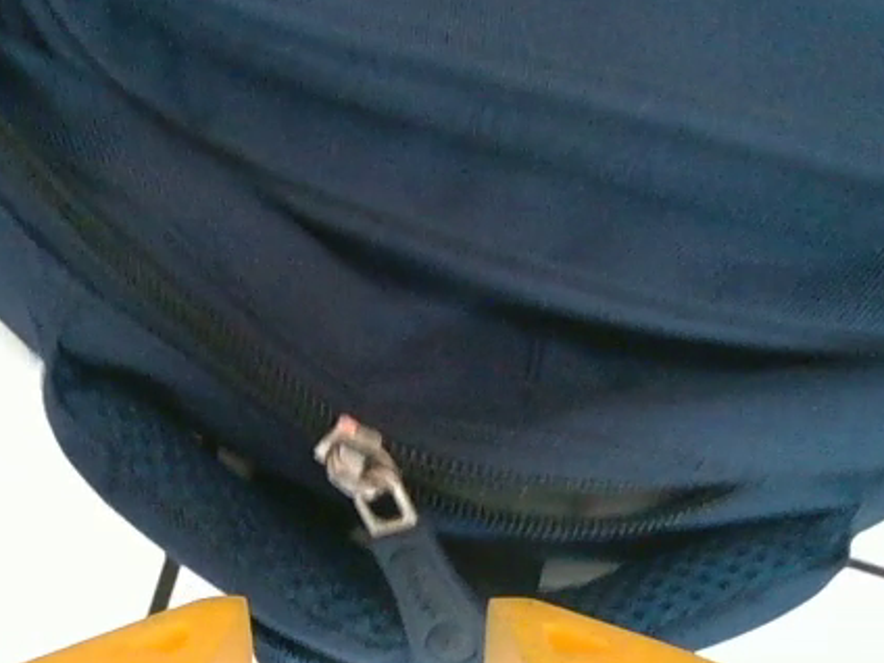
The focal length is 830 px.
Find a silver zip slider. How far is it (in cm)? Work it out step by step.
Location: (363, 472)
Endpoints: (335, 427), (404, 531)
Apparent size = sqrt((404 - 335)^2 + (531 - 427)^2) = 125 px
Real size: about 1.9 cm
Depth = focal length * real size / apparent size = 830 * 1.9 / 125 = 12.6 cm
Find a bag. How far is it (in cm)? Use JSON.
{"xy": [474, 215], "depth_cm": 14.8}
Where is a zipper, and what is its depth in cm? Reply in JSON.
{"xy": [228, 353], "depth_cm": 12.6}
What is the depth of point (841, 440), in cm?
13.8
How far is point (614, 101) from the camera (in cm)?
14.6
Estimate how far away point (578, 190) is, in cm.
15.2
